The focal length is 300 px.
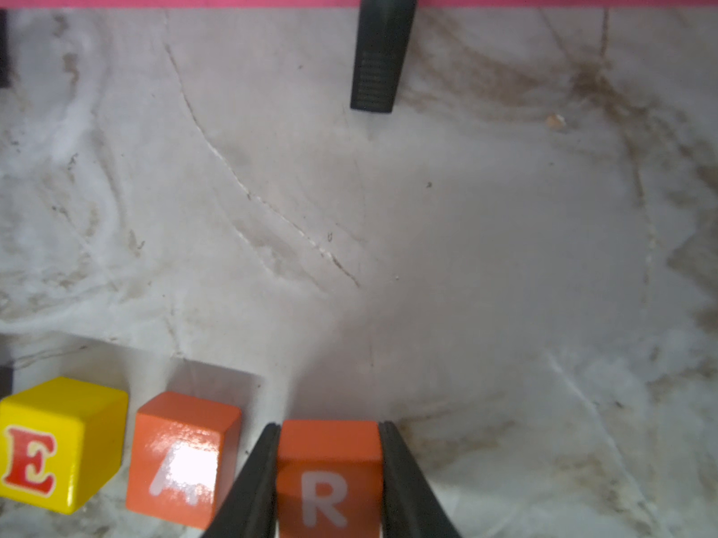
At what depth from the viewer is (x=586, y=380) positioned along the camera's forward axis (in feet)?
0.33

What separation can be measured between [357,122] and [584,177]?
2.83 inches

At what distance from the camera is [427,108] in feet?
0.32

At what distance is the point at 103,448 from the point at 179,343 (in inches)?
1.55

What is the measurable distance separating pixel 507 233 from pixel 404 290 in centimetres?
3.6

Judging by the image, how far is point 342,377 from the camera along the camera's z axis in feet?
0.33

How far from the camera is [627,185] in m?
0.10

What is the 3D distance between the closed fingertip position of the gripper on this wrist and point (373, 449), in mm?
18

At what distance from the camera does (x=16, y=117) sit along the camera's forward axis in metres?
0.10

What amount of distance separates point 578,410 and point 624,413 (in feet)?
0.04

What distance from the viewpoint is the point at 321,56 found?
0.321ft

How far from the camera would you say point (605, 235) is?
0.10 metres

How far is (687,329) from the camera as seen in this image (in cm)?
10.1

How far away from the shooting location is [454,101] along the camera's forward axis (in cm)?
9.9

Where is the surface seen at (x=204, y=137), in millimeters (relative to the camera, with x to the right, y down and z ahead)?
(-53, -42, 98)

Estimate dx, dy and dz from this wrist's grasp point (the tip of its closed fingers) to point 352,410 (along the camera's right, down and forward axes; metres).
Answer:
(0.006, -0.006, 0.007)

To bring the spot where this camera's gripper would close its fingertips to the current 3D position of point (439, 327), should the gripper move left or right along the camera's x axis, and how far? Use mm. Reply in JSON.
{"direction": "right", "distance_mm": 34}

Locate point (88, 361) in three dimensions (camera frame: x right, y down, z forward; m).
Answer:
(-0.099, 0.032, 0.101)

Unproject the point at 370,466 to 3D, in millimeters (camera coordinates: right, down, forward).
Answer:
(3, 48, 79)

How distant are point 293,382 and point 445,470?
0.187ft

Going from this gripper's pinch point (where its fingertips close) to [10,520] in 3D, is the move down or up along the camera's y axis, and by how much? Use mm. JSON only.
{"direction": "down", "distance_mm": 40}

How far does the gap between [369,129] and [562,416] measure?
105mm
